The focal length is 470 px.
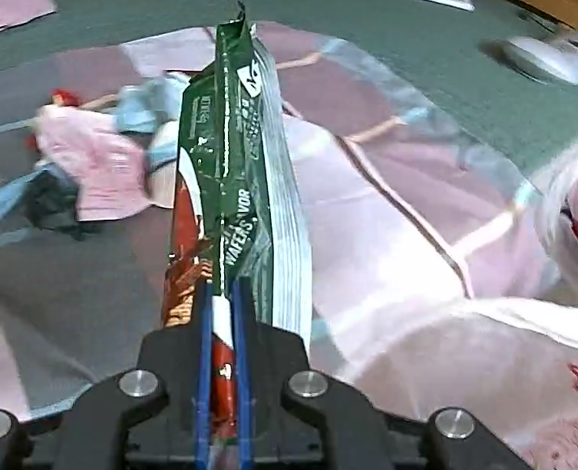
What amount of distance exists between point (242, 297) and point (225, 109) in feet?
0.189

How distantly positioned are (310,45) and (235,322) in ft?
2.389

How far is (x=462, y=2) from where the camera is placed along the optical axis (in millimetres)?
1106

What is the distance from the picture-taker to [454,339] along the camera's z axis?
0.353 meters

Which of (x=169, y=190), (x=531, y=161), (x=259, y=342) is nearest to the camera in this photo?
(x=259, y=342)

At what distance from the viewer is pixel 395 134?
594 mm

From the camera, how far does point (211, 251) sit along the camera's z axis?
0.389 ft

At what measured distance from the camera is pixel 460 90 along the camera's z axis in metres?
0.726

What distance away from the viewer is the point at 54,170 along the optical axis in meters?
0.399

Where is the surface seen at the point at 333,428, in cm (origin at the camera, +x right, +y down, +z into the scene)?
(0.8, 3.2, 7.2)

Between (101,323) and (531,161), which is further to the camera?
(531,161)

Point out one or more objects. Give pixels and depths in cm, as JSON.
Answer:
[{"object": "green wafer wrapper", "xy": [232, 158], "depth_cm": 12.8}]

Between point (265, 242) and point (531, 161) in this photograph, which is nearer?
point (265, 242)

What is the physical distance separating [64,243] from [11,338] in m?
0.112

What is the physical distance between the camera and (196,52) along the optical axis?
0.710 meters

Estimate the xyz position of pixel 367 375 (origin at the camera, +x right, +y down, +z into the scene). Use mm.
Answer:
(56, 99, 319)

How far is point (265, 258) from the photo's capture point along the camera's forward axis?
0.429ft

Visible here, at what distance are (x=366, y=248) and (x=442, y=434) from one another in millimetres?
377
